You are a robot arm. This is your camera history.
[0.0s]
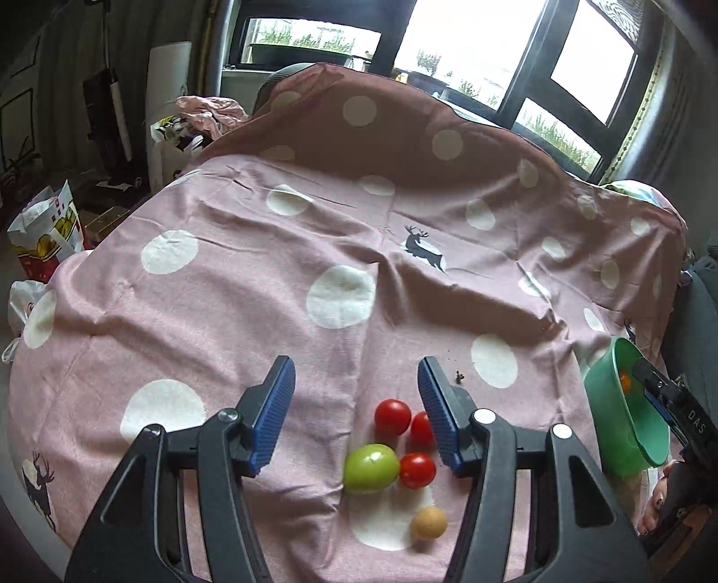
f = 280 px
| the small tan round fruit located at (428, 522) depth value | 13 cm |
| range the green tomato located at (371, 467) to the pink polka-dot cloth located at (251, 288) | 18 cm |
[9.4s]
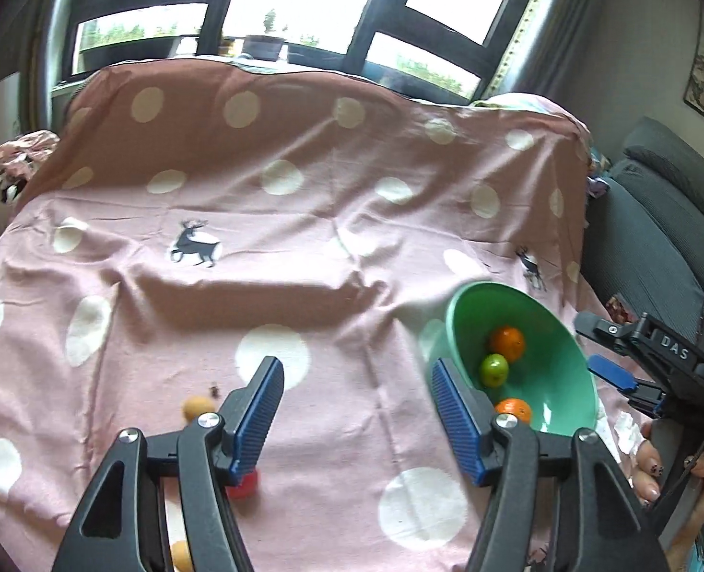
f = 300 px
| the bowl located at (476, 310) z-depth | 31 cm |
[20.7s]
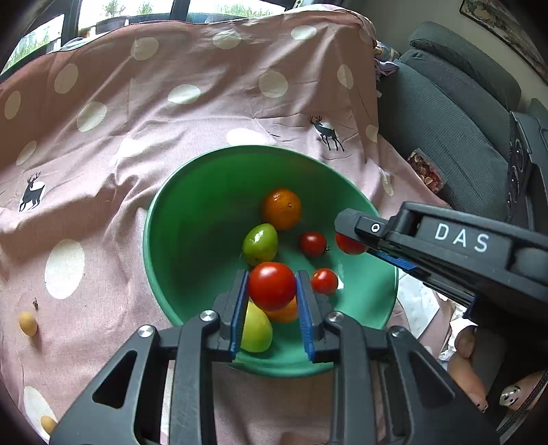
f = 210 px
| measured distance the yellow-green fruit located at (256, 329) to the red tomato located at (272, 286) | 6 cm |
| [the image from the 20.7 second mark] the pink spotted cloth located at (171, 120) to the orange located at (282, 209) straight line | 27 cm |
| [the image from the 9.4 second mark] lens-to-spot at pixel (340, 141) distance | 48 cm |
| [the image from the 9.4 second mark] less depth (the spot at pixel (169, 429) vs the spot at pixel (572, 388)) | the spot at pixel (169, 429) |
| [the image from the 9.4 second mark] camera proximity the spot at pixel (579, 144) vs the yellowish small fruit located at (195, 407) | the yellowish small fruit located at (195, 407) |
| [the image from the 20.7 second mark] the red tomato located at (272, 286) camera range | 11 cm |
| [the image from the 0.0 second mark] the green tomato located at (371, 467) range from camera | 14 cm |
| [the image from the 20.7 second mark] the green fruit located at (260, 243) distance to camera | 19 cm |
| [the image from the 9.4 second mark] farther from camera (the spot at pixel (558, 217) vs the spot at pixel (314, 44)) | the spot at pixel (314, 44) |
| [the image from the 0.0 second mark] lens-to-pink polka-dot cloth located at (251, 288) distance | 24 cm |
